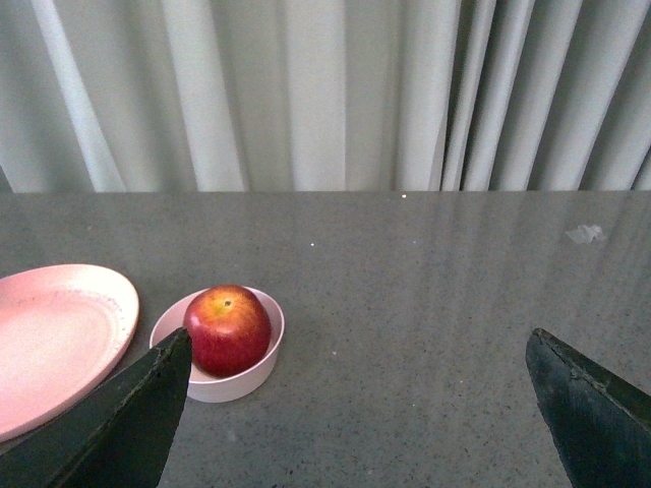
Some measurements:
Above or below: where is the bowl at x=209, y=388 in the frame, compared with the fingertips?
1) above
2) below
2
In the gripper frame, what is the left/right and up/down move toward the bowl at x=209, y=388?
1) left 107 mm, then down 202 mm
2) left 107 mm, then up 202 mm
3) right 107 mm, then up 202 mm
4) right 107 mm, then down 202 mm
1
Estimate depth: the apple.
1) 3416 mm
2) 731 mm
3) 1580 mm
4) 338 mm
4
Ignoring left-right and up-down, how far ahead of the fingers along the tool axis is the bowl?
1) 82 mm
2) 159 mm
2
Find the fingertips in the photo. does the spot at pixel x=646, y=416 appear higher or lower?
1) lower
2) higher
1
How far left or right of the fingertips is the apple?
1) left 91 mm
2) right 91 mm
1
